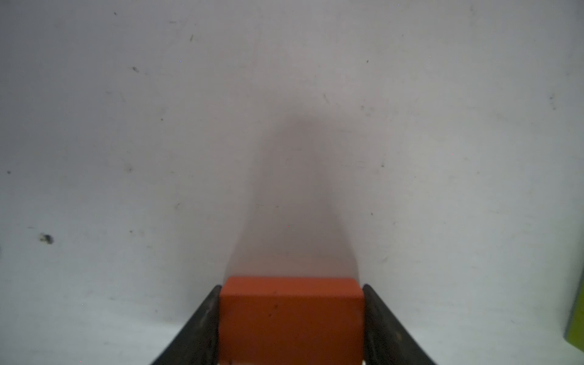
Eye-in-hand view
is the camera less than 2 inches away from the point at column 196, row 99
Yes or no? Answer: no
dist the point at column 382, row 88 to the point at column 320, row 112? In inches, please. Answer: 1.2 inches
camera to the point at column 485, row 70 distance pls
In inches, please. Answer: 3.7 inches
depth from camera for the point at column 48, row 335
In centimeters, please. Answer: 9.6 centimeters
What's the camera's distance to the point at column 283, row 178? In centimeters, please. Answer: 9.6 centimeters
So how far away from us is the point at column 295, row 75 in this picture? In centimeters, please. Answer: 9.5 centimeters
